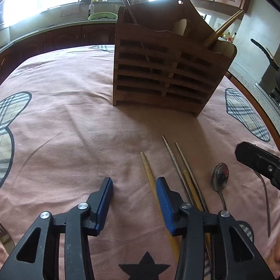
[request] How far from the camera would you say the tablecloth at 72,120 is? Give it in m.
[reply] 0.166 metres
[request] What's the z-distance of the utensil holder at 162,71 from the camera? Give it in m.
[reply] 0.159 metres
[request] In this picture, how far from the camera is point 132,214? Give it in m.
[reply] 0.117 metres
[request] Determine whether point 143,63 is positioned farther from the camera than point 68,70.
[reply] Nope
